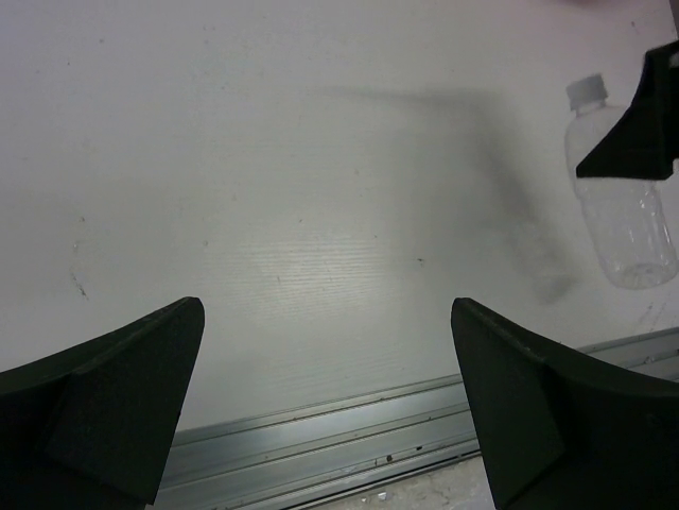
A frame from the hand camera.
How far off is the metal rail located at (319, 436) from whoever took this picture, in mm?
About 352 mm.
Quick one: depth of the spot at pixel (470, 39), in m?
About 0.486 m.
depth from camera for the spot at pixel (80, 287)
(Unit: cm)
About 30.3 cm.
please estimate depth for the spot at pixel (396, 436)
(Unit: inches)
About 14.9 in.
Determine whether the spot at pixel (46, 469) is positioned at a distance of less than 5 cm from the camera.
Nope.
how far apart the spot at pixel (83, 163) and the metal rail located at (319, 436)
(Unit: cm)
About 29.0 cm.
